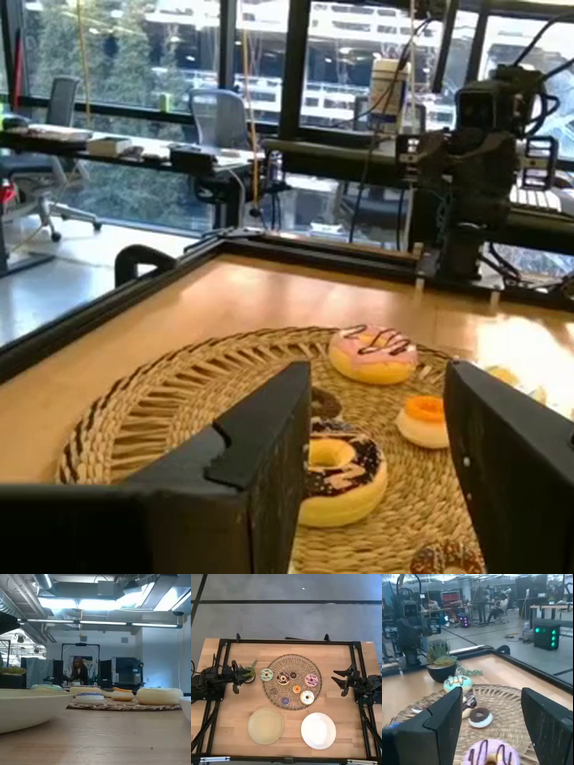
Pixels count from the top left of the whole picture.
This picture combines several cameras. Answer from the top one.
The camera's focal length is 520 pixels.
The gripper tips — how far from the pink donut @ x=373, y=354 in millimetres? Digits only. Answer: 386
